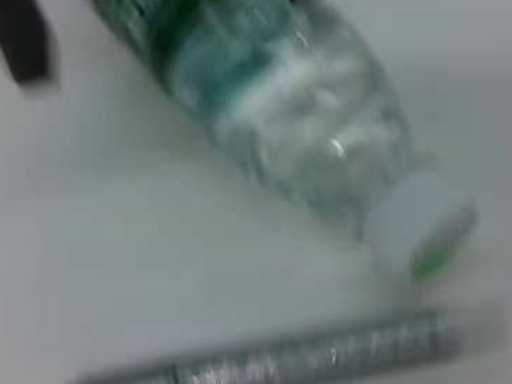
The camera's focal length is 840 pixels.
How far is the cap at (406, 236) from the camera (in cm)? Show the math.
Actual size ≈ 3.1 cm
Opposite edges: (378, 265), (456, 188)
Size in the image = √((456 - 378)² + (265 - 188)²) = 110 px
Distance = focal length × actual size / size in the image = 840 × 3.1 / 110 = 23.7 cm
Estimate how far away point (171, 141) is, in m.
0.304
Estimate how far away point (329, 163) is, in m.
0.243
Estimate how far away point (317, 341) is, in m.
0.246
